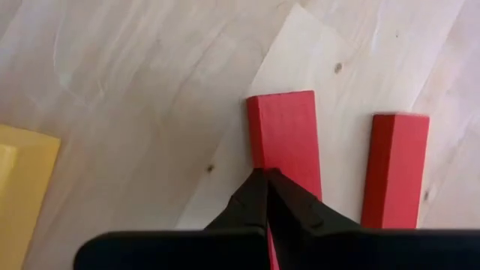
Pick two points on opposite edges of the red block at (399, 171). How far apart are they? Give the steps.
Physical span ≈ 2.8 cm
Edges: (367, 168), (422, 174)
Apparent span = sqrt((422 - 367)^2 + (174 - 168)^2) = 55 px
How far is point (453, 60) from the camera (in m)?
0.120
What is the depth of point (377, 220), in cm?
11.7
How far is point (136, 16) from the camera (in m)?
0.085
